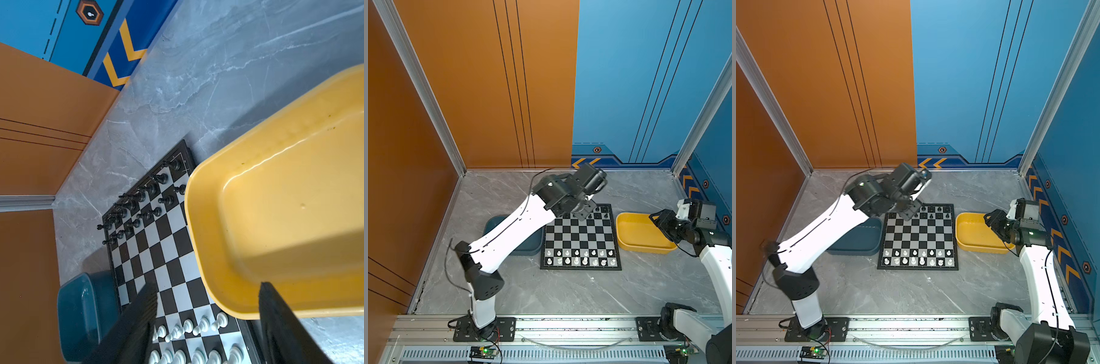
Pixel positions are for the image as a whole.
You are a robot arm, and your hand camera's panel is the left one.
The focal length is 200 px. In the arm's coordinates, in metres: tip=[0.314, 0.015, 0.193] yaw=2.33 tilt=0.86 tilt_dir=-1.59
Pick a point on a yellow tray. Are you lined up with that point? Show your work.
Yellow tray: pixel (347, 189)
Where the gripper would land if it went straight down: (305, 236)
Error right in the picture ≈ 0.042 m
Error up in the picture ≈ 0.048 m
Picture right, in the arm's axes = (cos(yaw), sin(yaw)) = (cos(2.33), sin(2.33)) = (-0.688, 0.725)
Picture up, in the arm's axes = (-sin(yaw), cos(yaw)) = (-0.725, -0.688)
Move = error right · picture right + error up · picture up = 0.042 · (-0.688, 0.725) + 0.048 · (-0.725, -0.688) = (-0.064, -0.003) m
Target = tip + move = (0.314, 0.015) + (-0.064, -0.003) = (0.250, 0.012) m
Distance to move = √((-0.064)² + (-0.003)²) = 0.064 m
Lined up (within 0.02 m)? 0.064 ≥ 0.02, so no
